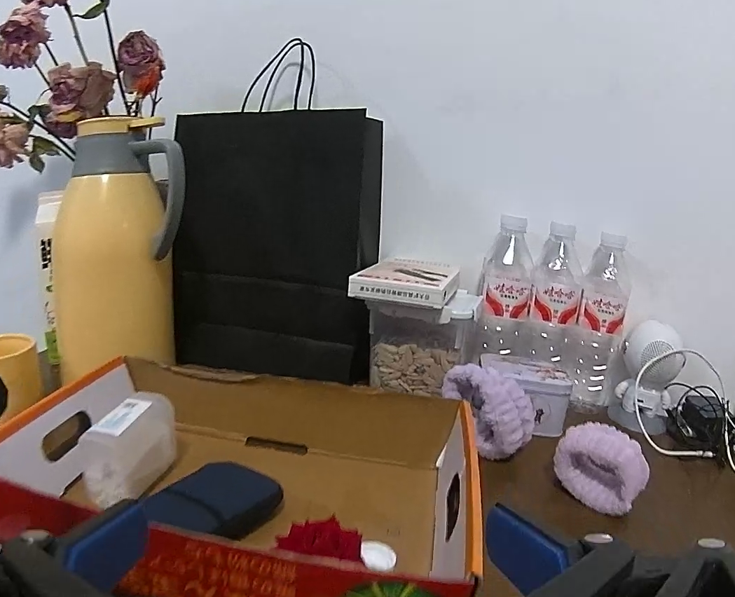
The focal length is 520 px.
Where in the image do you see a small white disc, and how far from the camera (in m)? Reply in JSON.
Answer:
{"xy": [379, 554], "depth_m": 0.308}

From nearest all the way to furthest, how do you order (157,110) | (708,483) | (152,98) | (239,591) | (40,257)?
(239,591) → (708,483) → (152,98) → (40,257) → (157,110)

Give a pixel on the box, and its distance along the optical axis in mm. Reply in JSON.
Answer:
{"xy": [472, 479], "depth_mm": 303}

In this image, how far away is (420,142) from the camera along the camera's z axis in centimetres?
64.3

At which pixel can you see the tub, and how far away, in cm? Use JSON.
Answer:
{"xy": [129, 444], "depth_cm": 33.7}

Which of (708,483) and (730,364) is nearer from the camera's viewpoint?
(708,483)

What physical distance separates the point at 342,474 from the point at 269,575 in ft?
0.667

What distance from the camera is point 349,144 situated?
1.786ft

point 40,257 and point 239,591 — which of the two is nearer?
point 239,591

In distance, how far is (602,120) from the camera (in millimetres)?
586

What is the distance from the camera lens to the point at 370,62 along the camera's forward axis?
63.5 centimetres

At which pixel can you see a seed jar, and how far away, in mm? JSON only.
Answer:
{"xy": [413, 353], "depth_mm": 562}

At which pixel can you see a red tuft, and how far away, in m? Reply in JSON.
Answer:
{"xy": [325, 539], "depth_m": 0.288}

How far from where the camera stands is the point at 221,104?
0.685m

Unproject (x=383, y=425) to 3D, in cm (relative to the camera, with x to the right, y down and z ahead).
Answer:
(1.5, 11.0, 44.3)

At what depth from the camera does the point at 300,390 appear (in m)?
0.447

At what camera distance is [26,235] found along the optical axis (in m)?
0.807

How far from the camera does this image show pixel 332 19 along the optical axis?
2.070 feet

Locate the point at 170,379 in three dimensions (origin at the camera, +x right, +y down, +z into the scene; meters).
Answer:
(-0.186, 0.073, 0.463)

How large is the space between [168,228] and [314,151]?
0.592 ft

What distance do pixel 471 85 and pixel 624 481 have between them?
48.4 cm

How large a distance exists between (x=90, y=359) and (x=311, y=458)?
0.263 m

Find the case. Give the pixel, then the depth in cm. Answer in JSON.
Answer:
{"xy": [213, 500], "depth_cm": 32.3}
